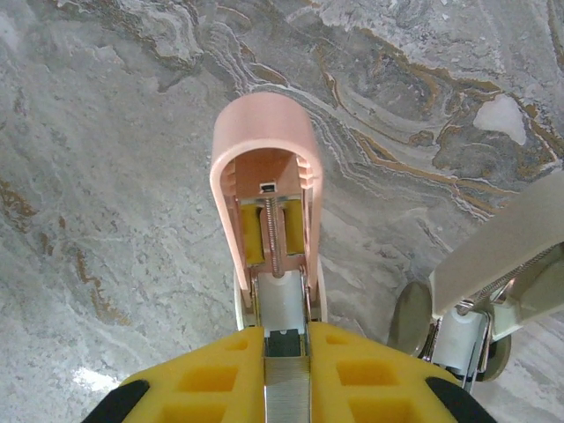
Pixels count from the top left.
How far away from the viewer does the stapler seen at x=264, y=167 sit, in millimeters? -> 80 millimeters
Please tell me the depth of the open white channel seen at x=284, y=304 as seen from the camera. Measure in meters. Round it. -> 0.10 meters
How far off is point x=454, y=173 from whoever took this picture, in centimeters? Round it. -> 13 centimeters
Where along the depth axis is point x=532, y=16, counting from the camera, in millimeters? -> 141 millimeters
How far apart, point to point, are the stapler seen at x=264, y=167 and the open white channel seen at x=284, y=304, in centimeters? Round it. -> 5 centimeters
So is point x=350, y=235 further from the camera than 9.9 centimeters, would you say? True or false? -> True
